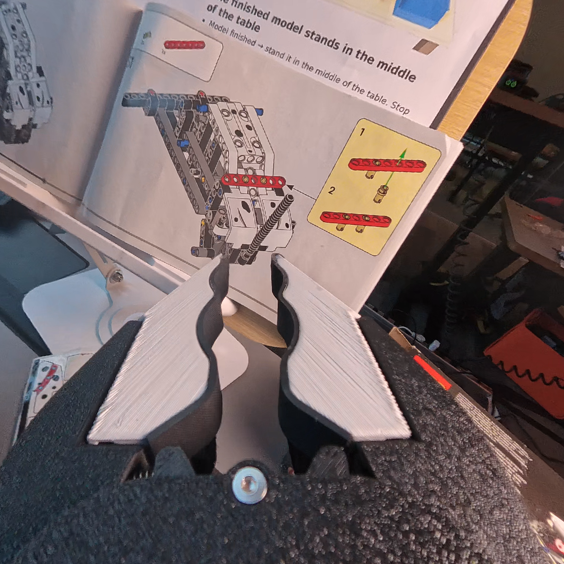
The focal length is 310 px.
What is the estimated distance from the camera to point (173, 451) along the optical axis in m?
0.06

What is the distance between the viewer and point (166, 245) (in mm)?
181

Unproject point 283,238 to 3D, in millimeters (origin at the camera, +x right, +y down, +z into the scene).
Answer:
(0, -24, 172)

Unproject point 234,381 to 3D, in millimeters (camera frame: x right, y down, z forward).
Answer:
(-55, 111, 331)

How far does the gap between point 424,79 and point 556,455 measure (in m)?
1.93

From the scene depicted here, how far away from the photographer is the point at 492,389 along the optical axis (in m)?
1.58

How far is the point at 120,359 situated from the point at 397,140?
0.16 metres

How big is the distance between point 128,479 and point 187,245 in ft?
0.47

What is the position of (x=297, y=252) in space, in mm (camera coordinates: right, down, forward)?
(7, -16, 173)

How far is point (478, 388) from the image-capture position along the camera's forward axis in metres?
1.54

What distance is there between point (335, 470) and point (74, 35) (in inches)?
10.32

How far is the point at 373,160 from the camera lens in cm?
16.0

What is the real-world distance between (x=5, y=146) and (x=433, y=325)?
187.8 centimetres

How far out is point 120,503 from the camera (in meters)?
0.05

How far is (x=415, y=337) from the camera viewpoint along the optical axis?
1637mm

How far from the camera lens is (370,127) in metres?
0.16

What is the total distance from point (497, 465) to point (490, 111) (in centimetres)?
139.2

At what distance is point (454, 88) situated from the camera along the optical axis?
0.15 metres
